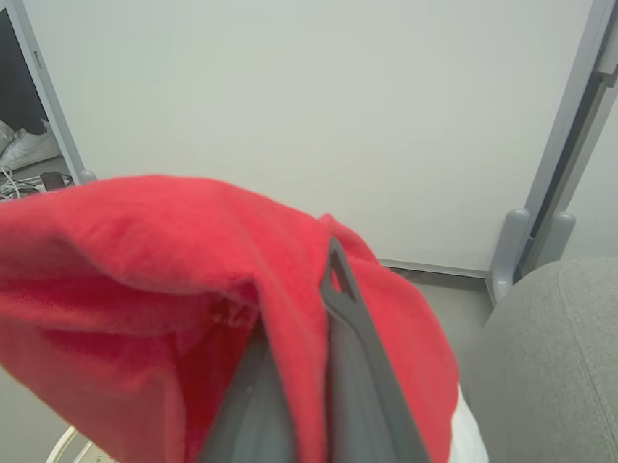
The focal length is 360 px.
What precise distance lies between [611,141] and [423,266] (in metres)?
0.40

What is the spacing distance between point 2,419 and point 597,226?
112.8cm

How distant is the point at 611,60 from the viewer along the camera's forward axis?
0.49 meters

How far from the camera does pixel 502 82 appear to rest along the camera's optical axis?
0.54 m

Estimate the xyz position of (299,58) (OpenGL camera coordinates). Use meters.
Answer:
(-0.017, 0.292, -0.592)

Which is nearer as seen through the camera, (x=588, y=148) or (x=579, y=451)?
(x=579, y=451)

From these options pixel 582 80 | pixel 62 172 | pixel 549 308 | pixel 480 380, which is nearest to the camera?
pixel 549 308

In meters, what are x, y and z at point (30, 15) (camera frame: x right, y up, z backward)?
(-0.529, 0.411, -0.652)

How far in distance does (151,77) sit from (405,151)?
1.643ft

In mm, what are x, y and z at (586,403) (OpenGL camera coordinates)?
(216, -135, -264)

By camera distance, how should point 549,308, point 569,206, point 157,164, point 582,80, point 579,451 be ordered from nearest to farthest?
point 579,451 < point 549,308 < point 582,80 < point 569,206 < point 157,164

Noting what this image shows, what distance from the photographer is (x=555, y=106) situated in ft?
1.78

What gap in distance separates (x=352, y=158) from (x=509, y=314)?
38.7 cm

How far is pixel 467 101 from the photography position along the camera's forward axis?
0.57m

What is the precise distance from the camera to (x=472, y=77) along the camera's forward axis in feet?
1.80

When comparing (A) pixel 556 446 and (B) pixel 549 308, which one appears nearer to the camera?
(A) pixel 556 446

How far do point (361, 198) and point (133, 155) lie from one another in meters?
0.51

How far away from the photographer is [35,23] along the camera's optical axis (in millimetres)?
660

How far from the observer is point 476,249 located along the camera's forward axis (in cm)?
73.1

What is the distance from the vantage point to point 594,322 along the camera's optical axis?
1.022ft

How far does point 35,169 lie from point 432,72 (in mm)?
1541

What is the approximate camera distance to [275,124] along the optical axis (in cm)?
67.0

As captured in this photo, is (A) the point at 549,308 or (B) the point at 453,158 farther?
(B) the point at 453,158
